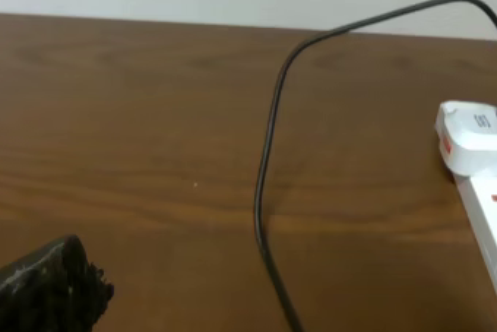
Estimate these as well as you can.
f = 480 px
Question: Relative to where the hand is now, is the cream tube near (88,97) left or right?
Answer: not in this picture

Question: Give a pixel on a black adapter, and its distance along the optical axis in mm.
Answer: can't see any black adapter

